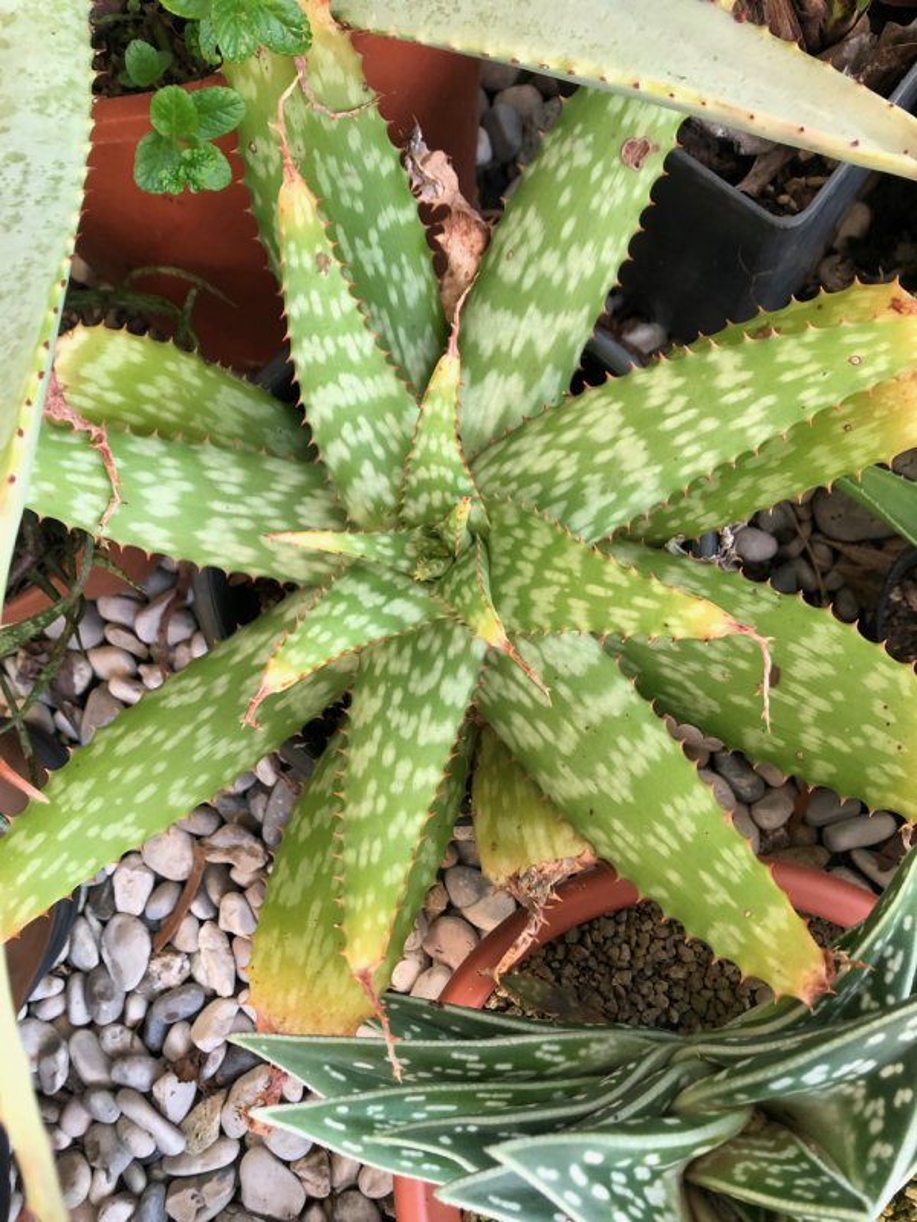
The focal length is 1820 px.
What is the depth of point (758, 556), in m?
0.67
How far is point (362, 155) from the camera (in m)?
0.50
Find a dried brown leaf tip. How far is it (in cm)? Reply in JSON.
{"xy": [448, 219], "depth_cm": 51.8}
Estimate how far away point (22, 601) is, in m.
0.61
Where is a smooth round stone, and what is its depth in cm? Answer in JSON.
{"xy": [859, 831], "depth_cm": 63.3}
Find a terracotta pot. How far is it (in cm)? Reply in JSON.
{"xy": [226, 213], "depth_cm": 57.2}
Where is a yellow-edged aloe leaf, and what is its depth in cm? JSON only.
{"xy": [341, 365], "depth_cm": 47.1}
